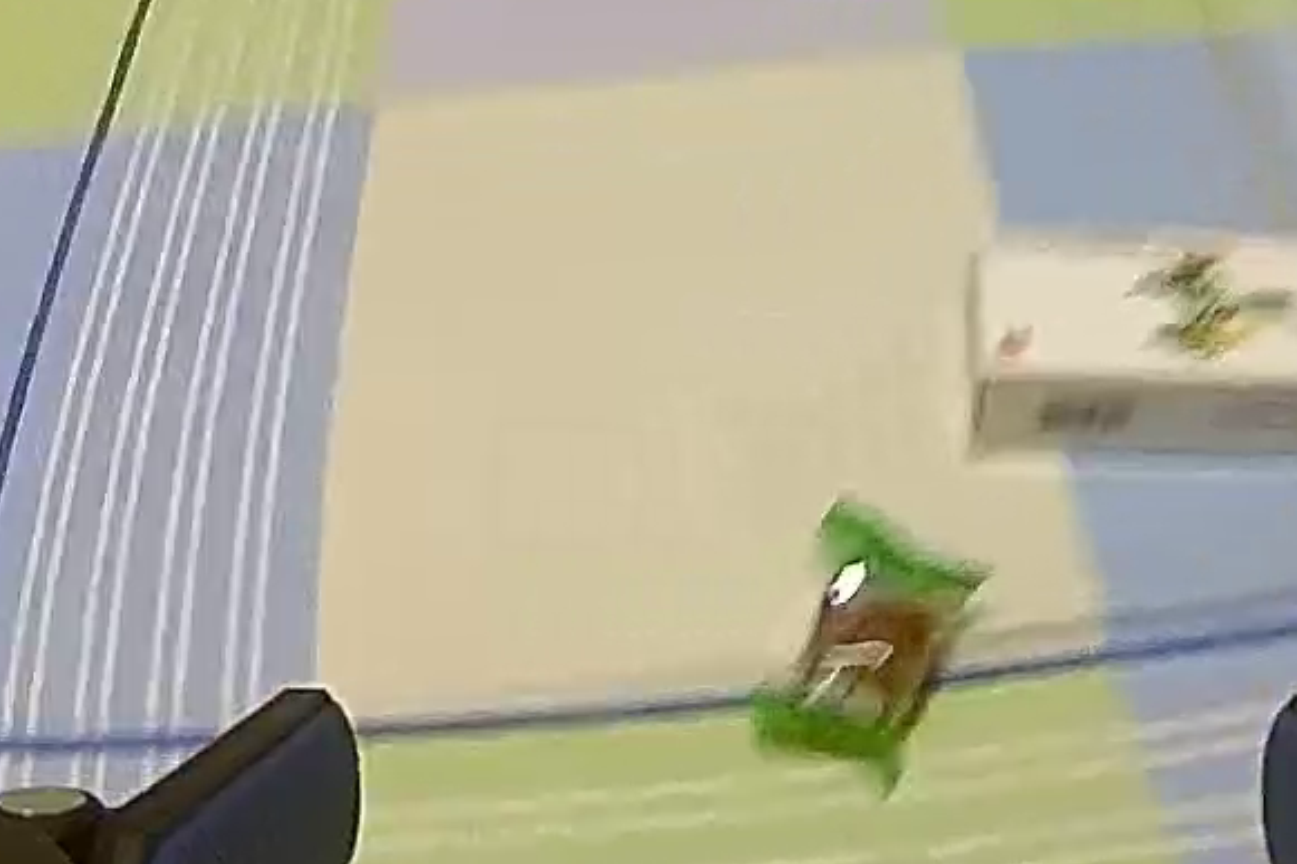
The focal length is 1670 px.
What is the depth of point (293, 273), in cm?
36.1
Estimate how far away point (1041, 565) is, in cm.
31.3
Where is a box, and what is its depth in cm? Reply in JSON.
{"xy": [1099, 340], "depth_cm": 31.6}
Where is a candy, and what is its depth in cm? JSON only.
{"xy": [887, 603], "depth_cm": 28.7}
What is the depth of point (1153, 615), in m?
0.306
